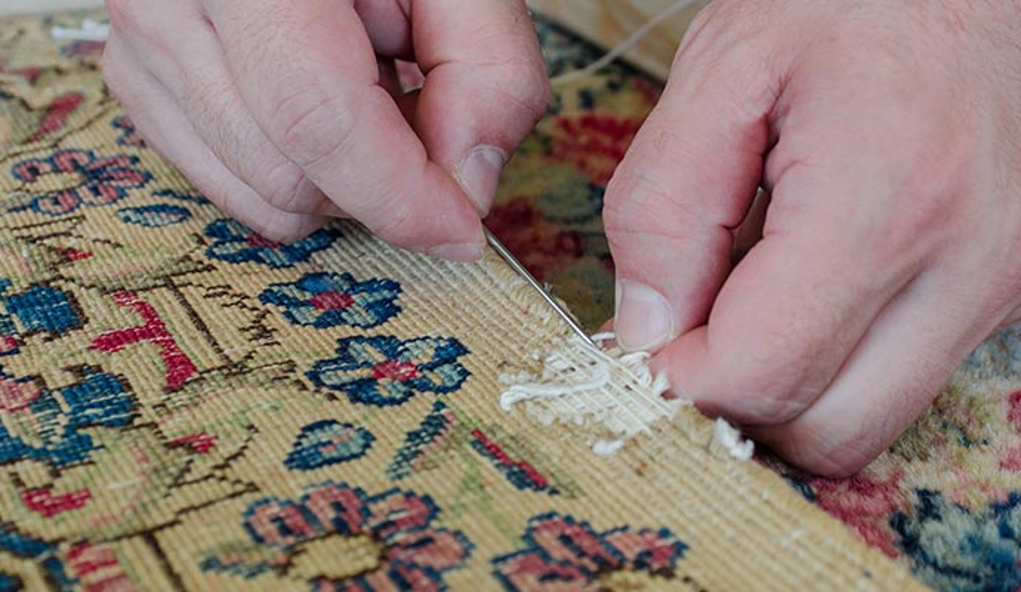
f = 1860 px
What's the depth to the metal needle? That's 13.3 inches.
